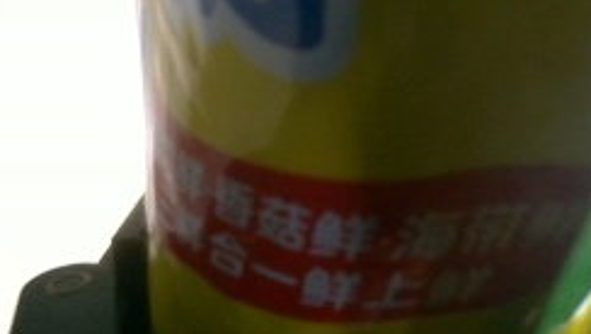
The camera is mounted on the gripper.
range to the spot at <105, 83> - 10.4 in.
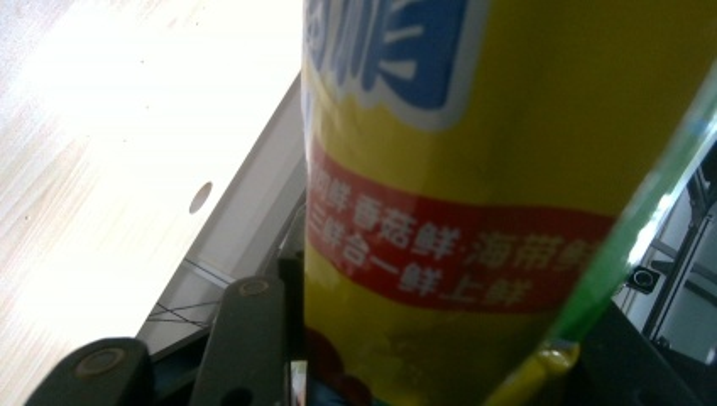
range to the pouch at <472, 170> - 1.9 in.
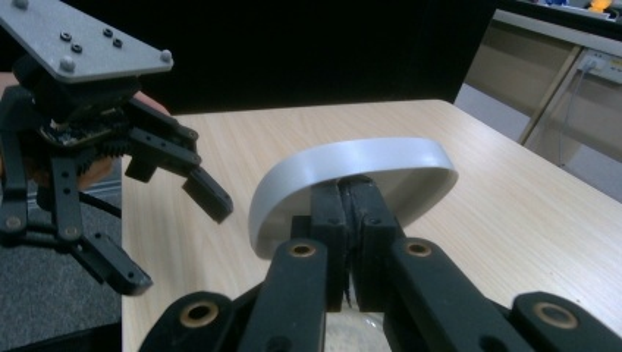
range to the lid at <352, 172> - 4.0 in.
